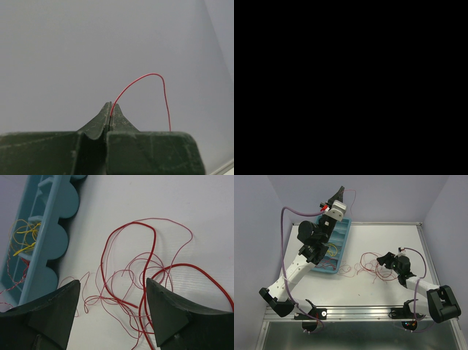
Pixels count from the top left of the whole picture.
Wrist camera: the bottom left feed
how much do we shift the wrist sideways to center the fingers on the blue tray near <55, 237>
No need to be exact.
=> Maybe 16 cm left.
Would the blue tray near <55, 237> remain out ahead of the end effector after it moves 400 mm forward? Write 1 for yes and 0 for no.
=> 0
